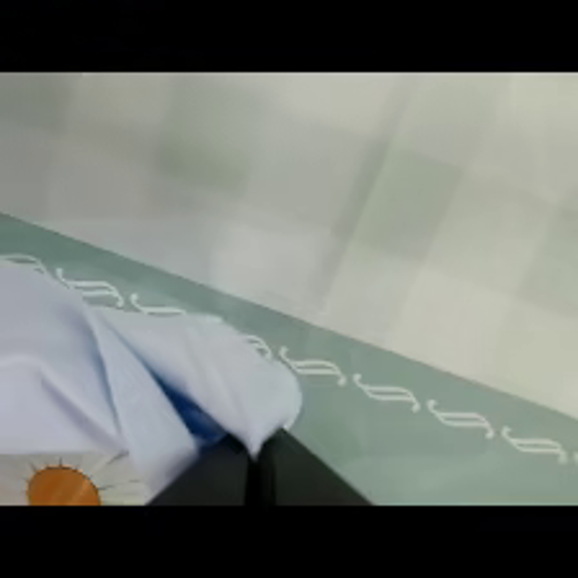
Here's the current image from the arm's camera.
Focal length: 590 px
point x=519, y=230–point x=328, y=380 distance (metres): 0.10
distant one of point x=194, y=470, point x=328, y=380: point x=328, y=380
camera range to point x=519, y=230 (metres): 0.24
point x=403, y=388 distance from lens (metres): 0.27
